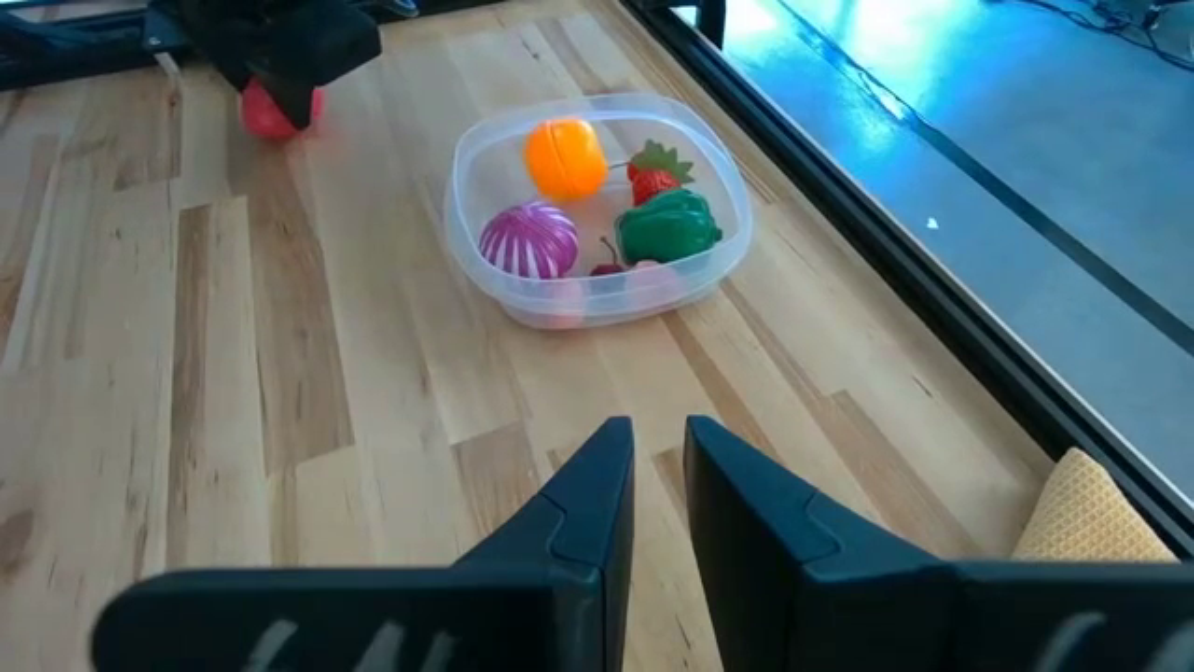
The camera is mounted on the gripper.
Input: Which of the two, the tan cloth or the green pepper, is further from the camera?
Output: green pepper
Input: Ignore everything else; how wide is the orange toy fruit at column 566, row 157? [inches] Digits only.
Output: 1.9
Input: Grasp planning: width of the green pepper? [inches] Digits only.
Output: 2.2
